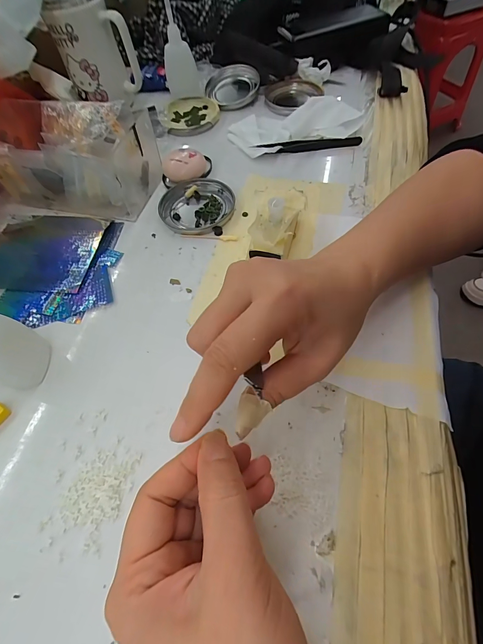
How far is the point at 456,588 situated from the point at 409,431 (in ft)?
0.263

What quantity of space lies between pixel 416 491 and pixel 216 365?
0.150 m

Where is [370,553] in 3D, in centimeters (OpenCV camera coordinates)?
(7.2, 12.9, 17.7)

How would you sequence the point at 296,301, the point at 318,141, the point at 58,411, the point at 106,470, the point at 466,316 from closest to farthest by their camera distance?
the point at 296,301 < the point at 106,470 < the point at 58,411 < the point at 318,141 < the point at 466,316

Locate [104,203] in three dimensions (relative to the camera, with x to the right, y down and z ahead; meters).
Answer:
(-0.142, -0.123, 0.331)

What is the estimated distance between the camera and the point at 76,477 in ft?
0.697

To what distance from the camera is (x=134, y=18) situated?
512 millimetres

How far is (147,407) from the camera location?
0.235 m

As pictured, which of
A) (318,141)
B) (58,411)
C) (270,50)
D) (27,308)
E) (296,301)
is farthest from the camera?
(270,50)

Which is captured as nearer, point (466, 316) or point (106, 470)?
point (106, 470)

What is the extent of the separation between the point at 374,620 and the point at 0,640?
7.97 inches

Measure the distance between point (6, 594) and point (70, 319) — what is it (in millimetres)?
187

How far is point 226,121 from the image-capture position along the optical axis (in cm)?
42.1

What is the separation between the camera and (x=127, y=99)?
44.5 cm

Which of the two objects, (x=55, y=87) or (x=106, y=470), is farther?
(x=55, y=87)

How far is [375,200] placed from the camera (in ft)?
1.065

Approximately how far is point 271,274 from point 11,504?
22.4 cm

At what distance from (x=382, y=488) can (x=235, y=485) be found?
0.110m

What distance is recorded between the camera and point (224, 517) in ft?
0.411

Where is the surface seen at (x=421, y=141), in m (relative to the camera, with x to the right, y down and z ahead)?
(0.210, -0.211, 0.371)

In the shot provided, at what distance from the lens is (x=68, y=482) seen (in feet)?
0.693

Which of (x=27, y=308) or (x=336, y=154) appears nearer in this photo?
(x=27, y=308)

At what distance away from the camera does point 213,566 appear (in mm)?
118
